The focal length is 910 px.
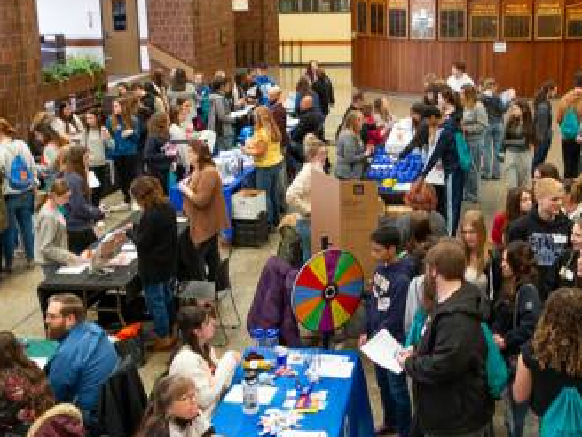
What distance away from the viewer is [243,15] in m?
26.8

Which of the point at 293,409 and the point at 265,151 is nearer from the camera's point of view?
the point at 293,409

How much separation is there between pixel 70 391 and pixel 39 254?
302 cm

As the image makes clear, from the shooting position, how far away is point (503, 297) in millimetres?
5749

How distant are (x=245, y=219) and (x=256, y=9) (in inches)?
658

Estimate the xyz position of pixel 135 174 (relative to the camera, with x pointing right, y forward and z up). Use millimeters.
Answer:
(-2194, 13000, 621)

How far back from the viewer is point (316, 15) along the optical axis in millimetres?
31010

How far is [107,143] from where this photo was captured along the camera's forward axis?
12.6m

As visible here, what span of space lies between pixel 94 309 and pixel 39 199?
3.82 m

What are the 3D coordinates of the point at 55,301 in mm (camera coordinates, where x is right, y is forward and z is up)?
(-1378, 5428, -483)

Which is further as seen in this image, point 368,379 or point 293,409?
point 368,379

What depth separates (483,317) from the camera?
16.1ft

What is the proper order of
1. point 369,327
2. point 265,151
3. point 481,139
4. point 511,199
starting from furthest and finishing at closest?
point 481,139 → point 265,151 → point 511,199 → point 369,327

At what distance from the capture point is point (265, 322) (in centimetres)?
630

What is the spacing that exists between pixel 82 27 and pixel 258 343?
1857 cm

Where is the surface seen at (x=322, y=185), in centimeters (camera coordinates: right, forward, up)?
(29, 833, 30)

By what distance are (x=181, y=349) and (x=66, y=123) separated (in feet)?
27.2

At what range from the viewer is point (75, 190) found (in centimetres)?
910

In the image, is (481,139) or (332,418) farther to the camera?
(481,139)

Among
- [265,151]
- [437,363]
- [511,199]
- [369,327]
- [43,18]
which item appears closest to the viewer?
[437,363]

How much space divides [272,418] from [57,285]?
139 inches

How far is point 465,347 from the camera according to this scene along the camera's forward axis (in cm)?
468

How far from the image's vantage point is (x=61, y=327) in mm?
5483
